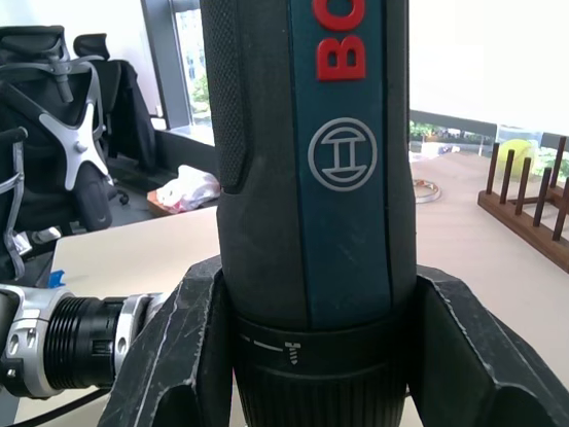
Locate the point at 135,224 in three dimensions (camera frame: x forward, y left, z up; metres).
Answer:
(0.608, 0.225, -0.017)

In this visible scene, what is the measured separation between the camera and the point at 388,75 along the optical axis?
0.064 metres

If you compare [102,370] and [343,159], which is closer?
[343,159]

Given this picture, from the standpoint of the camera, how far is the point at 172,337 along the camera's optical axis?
0.206 feet

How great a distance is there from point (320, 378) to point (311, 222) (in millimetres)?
29

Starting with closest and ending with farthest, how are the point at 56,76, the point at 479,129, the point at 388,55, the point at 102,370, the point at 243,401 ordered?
1. the point at 388,55
2. the point at 243,401
3. the point at 102,370
4. the point at 479,129
5. the point at 56,76

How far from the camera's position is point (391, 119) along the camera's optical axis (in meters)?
0.065

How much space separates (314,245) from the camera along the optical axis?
0.217 ft

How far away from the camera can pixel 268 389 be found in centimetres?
7.6

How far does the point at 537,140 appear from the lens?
0.624m

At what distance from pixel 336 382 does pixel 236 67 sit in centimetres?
5.7

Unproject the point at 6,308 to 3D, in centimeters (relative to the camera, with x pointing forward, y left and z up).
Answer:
(24.8, 17.5, -6.0)

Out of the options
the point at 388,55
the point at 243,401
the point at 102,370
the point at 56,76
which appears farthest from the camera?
the point at 56,76

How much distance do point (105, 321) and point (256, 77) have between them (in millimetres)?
233

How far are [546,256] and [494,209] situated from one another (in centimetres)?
11.7

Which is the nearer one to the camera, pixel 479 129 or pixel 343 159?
pixel 343 159

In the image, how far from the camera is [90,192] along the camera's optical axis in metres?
1.528

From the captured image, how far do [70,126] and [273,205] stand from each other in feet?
5.134

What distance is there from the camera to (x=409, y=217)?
0.233 feet

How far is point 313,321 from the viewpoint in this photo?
69mm

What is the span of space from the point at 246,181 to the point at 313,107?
0.016 m

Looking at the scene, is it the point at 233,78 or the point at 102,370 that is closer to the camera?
the point at 233,78

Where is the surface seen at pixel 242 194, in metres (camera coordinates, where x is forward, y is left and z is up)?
(0.068, 0.007, 0.003)
